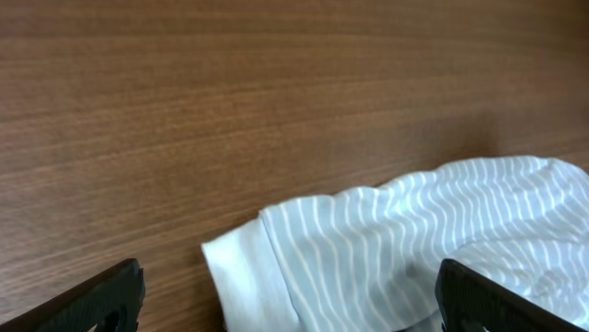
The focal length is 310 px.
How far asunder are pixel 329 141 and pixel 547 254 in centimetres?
16.5

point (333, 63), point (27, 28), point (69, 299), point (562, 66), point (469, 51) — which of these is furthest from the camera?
point (562, 66)

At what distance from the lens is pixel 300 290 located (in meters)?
0.158

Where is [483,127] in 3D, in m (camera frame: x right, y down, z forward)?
(0.164, -0.033, 0.263)

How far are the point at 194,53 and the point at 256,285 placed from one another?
14.2 cm

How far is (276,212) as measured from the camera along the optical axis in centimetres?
16.7

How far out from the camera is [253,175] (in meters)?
0.175

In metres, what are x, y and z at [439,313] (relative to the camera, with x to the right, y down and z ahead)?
(0.083, 0.084, 0.174)

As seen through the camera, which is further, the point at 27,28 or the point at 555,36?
the point at 555,36

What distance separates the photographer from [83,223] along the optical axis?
5.43 inches

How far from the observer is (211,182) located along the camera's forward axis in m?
0.165

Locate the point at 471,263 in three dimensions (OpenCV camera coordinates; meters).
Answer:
(0.109, 0.060, 0.188)

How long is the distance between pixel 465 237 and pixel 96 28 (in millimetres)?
268

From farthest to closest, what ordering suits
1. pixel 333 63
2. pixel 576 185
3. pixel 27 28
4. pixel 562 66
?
pixel 562 66
pixel 576 185
pixel 333 63
pixel 27 28

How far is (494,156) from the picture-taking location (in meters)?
0.255

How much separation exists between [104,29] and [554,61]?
45.0 centimetres

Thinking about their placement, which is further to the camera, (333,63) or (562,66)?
(562,66)

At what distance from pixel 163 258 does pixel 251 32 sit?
15.5 cm

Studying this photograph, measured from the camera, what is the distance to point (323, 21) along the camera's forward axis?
9.48 inches

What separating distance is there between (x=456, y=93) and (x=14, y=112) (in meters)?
0.304

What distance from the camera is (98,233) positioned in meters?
0.138

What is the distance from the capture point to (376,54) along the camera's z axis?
248mm

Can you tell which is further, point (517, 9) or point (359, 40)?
point (517, 9)
